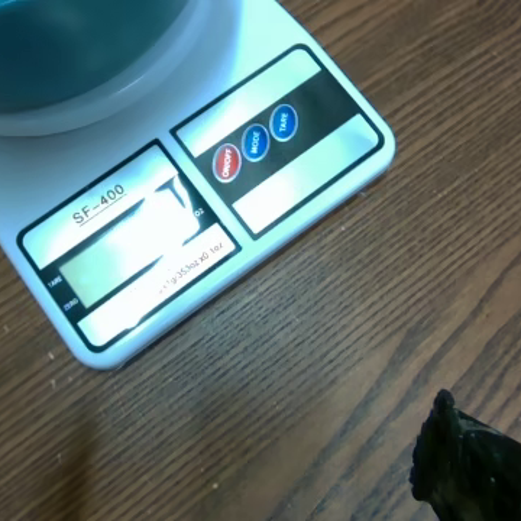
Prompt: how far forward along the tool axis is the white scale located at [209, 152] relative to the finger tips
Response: 115 millimeters

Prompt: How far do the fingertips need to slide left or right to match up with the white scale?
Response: 3 millimeters to the right

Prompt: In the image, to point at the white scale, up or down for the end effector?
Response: up

